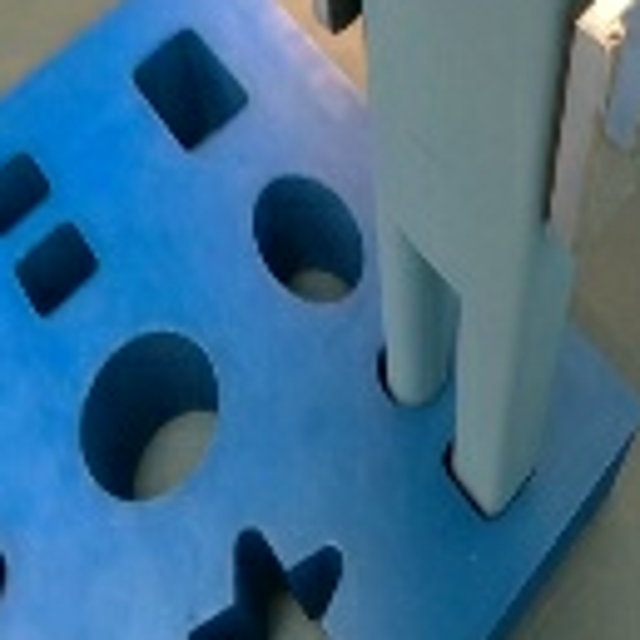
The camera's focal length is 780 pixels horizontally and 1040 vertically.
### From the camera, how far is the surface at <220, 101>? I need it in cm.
32.2

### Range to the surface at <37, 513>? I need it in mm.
245

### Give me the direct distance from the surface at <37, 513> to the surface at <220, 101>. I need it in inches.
5.6

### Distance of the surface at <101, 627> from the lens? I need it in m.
0.231

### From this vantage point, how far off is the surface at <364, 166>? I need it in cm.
27.8

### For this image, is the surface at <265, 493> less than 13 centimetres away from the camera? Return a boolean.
False

